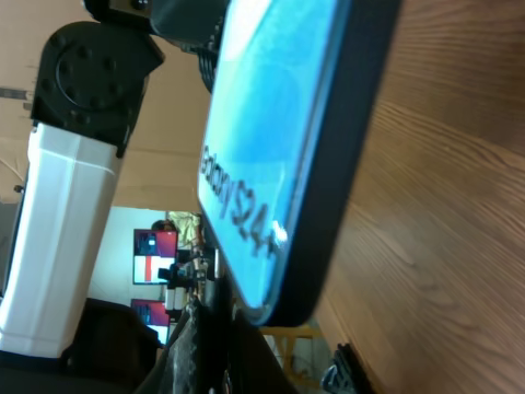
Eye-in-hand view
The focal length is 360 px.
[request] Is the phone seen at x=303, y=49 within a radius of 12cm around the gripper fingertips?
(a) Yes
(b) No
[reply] a
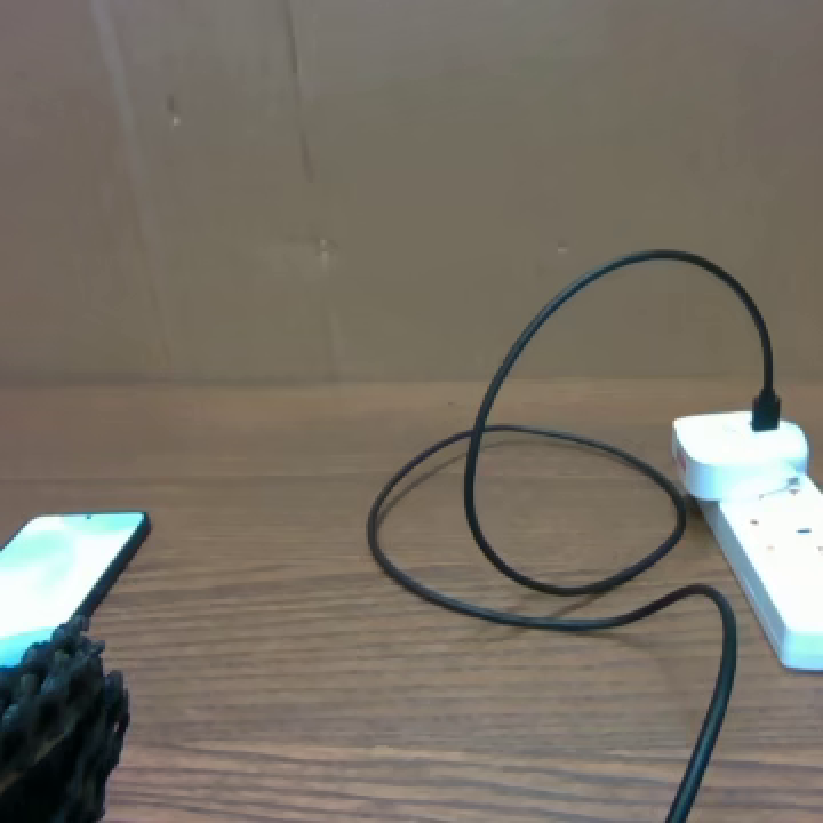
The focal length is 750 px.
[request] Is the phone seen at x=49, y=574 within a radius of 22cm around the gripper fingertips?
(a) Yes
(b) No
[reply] b
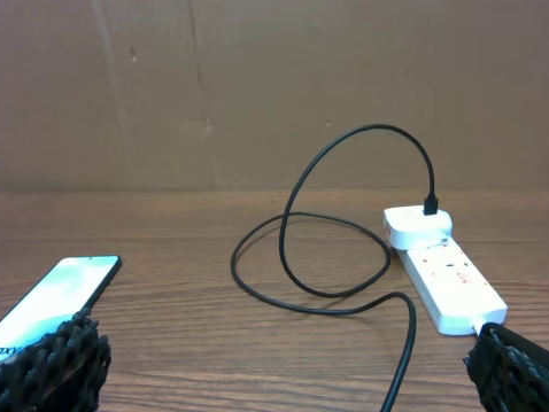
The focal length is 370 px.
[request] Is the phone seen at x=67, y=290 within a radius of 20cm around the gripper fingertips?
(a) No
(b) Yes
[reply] a
